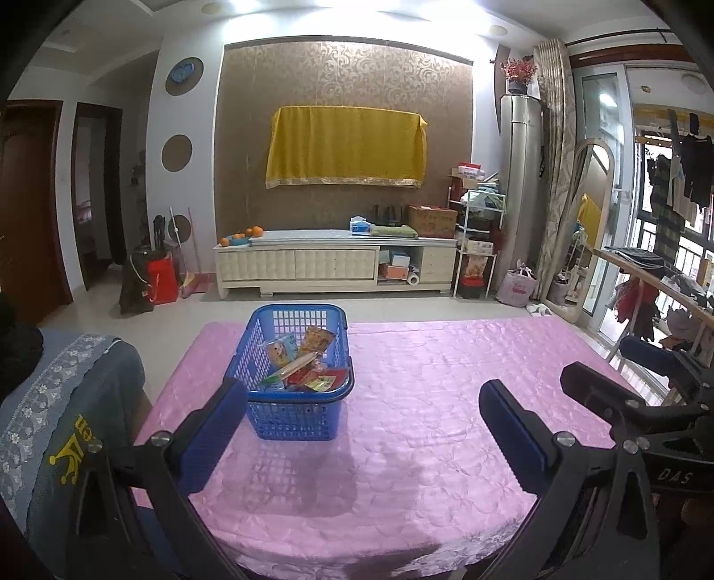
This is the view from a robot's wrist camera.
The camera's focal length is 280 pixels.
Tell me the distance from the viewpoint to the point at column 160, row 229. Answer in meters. About 1.676 m.
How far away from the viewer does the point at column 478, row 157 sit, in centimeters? About 191.5 cm.
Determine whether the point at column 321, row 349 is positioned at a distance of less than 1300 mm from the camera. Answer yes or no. Yes.
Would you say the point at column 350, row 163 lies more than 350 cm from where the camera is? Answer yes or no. No.
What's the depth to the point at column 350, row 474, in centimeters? About 33.7 cm.
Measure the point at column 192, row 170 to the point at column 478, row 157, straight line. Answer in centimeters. About 232.1 cm.
